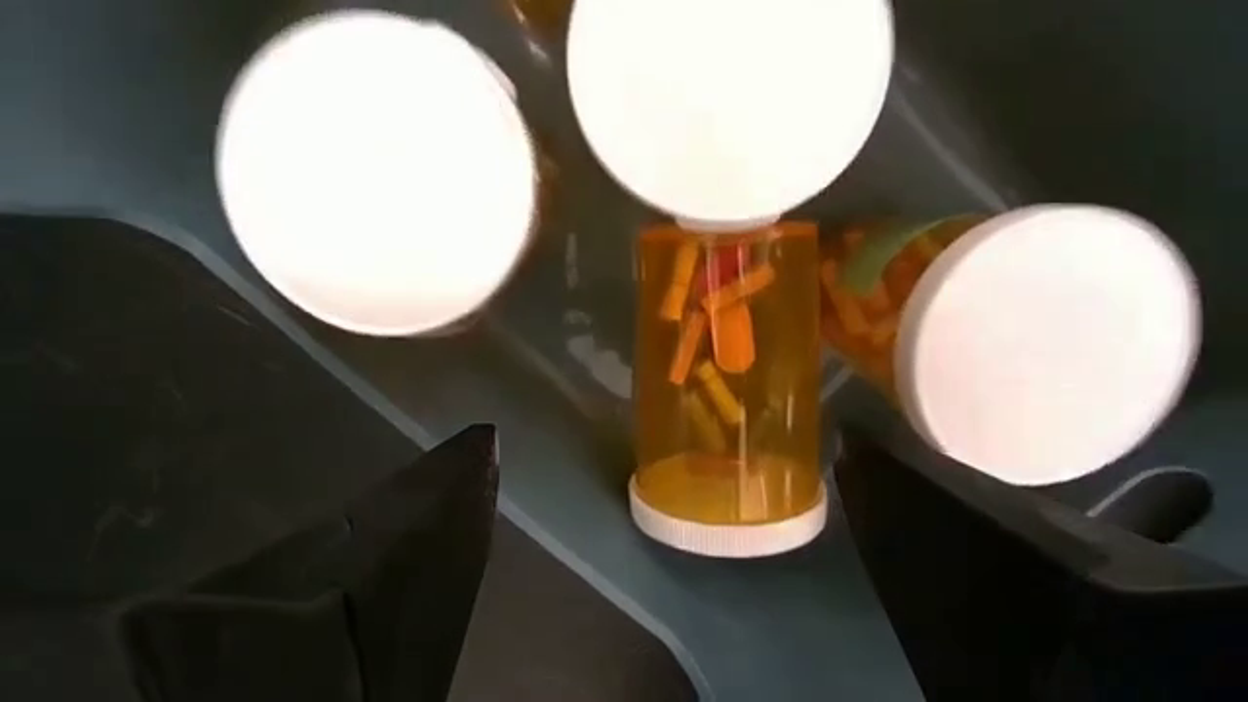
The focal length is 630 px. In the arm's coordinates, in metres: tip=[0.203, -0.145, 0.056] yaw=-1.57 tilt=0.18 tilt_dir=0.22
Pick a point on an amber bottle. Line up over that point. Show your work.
Amber bottle: pixel (726, 371)
Spot straight below the gripper: (674, 405)
Error right in the image ≈ 0.011 m
Error up in the image ≈ 0.008 m
Image right, in the arm's axes = (cos(yaw), sin(yaw)) = (cos(-1.57), sin(-1.57)) = (0.001, -1.000)
Image up, in the arm's axes = (-sin(yaw), cos(yaw)) = (1.000, 0.001)
Move = error right * image right + error up * image up = 0.011 * (0.001, -1.000) + 0.008 * (1.000, 0.001) = (0.008, -0.011) m
Target = tip + move = (0.203, -0.145) + (0.008, -0.011) = (0.211, -0.156) m
Distance to move = sqrt(0.008^2 + (-0.011)^2) = 0.014 m
Already lined up (within 0.02 m)? 0.014 < 0.02, so yes
